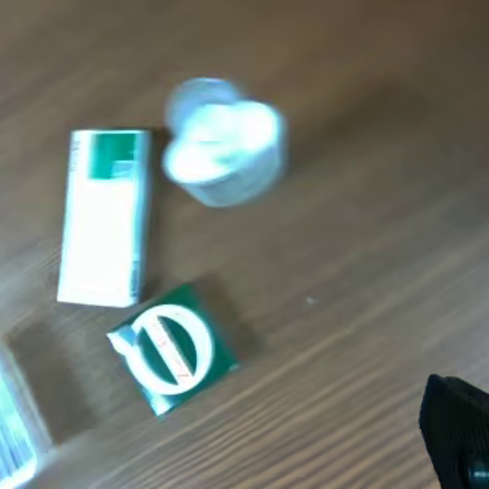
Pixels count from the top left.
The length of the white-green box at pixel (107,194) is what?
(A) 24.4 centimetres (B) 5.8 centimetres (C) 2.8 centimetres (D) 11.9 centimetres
(D) 11.9 centimetres
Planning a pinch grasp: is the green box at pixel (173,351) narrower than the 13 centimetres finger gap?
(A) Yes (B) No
(A) Yes
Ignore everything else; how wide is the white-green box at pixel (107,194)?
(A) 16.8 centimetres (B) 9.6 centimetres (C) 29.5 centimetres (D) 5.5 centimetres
(D) 5.5 centimetres
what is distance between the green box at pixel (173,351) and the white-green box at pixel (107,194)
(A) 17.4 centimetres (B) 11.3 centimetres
(B) 11.3 centimetres
